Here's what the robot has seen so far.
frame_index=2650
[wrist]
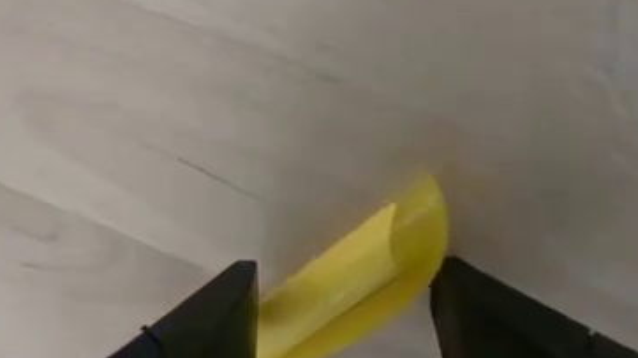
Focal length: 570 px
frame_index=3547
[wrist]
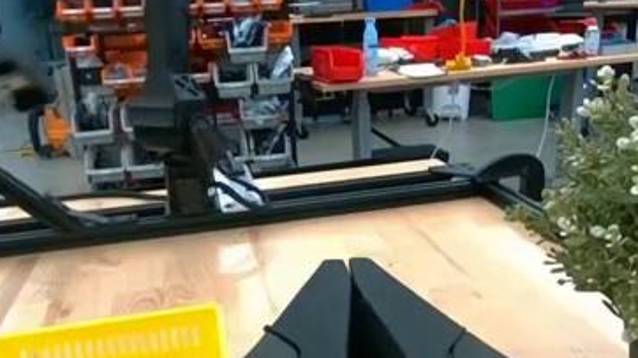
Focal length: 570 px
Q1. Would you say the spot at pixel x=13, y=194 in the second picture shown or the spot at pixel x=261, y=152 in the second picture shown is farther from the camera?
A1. the spot at pixel x=261, y=152 in the second picture shown

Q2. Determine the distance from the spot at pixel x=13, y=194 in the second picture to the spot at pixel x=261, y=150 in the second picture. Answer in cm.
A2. 174.1 cm

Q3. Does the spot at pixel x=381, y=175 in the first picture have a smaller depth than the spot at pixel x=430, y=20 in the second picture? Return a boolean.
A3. true

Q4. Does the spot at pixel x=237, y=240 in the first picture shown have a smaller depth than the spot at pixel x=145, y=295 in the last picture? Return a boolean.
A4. true

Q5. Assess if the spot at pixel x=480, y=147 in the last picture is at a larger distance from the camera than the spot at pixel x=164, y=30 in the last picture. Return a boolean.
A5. true

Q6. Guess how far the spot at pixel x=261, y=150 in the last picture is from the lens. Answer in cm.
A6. 233.4 cm

